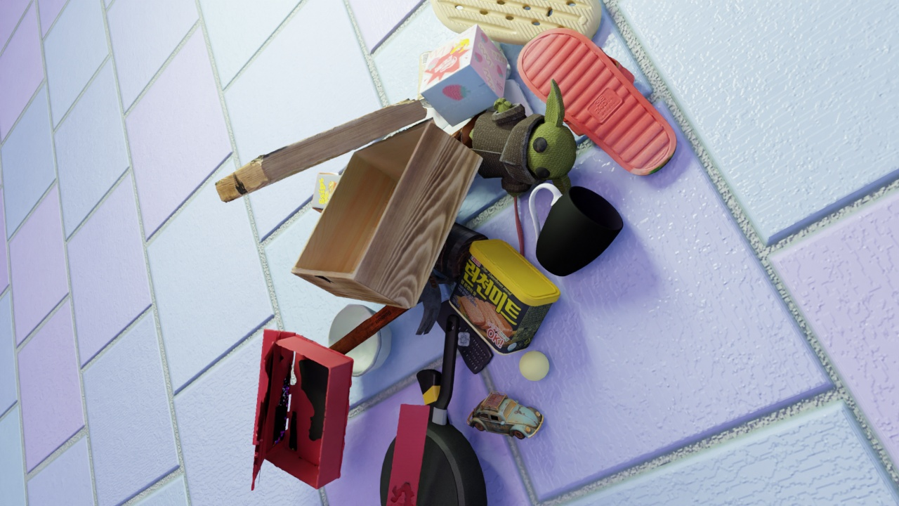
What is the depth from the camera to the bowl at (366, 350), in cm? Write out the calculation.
Edges: (340, 310), (380, 366)
Real size across the line of sight ≈ 11.2 cm
Size in the image = √((380 - 340)² + (366 - 310)²) = 69 px
Focal length ≈ 640 px
Distance from the camera = focal length × real size / size in the image = 640 × 11.2 / 69 = 103.9 cm
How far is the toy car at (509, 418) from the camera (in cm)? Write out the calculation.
Edges: (476, 406), (537, 432)
Real size across the line of sight ≈ 9.0 cm
Size in the image = √((537 - 476)² + (432 - 406)²) = 66 px
Distance from the camera = focal length × real size / size in the image = 640 × 9.0 / 66 = 87.3 cm
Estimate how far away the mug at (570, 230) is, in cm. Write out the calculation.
Edges: (533, 224), (623, 224)
Real size across the line of sight ≈ 11.6 cm
Size in the image = 623 - 533 = 90 px
Distance from the camera = focal length × real size / size in the image = 640 × 11.6 / 90 = 82.5 cm
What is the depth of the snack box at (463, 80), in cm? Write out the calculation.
Edges: (425, 101), (502, 51)
Real size across the line of sight ≈ 13.0 cm
Size in the image = √((502 - 425)² + (101 - 51)²) = 92 px
Distance from the camera = focal length × real size / size in the image = 640 × 13.0 / 92 = 90.4 cm
